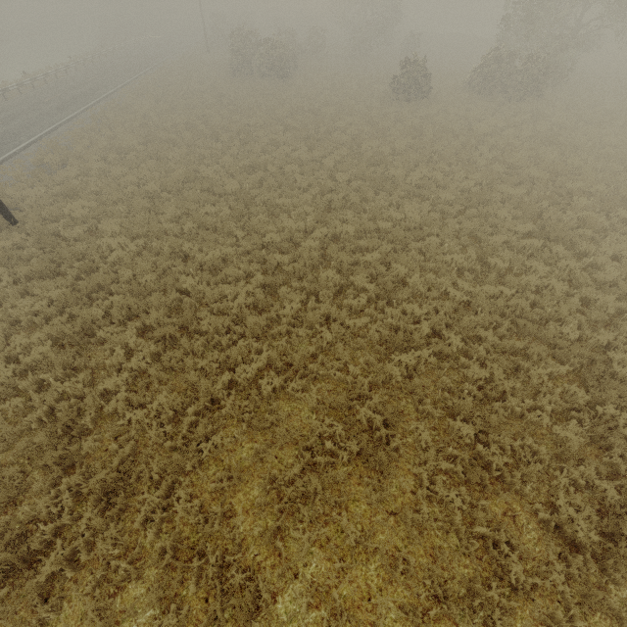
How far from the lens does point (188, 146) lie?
1809 cm

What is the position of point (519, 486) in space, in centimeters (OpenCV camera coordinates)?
(374, 313, 568)

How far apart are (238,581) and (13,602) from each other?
3.62 m

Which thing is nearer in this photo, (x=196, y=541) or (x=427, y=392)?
(x=196, y=541)

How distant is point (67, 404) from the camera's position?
6.81 metres

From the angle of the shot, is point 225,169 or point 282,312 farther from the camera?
point 225,169

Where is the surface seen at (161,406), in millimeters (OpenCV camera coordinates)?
(-3225, 1960, 6637)

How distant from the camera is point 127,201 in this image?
1333 centimetres

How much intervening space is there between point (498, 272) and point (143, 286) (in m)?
11.2

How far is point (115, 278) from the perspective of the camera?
9922 millimetres

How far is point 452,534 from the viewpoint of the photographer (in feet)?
17.6

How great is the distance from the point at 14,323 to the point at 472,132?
22.6 metres

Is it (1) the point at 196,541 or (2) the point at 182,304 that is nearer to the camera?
(1) the point at 196,541

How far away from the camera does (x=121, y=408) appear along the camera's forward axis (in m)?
6.49

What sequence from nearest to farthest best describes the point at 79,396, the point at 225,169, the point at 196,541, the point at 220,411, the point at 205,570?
1. the point at 205,570
2. the point at 196,541
3. the point at 220,411
4. the point at 79,396
5. the point at 225,169

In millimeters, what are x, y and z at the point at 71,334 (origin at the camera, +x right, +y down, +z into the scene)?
(-6188, 538, 8000)

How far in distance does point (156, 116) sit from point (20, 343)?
19.9 m

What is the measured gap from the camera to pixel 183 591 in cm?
491

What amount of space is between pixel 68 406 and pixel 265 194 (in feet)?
32.8

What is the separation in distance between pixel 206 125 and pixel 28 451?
20246 mm

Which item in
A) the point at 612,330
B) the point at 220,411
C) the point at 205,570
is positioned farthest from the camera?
the point at 612,330

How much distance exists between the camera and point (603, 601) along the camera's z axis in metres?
4.76
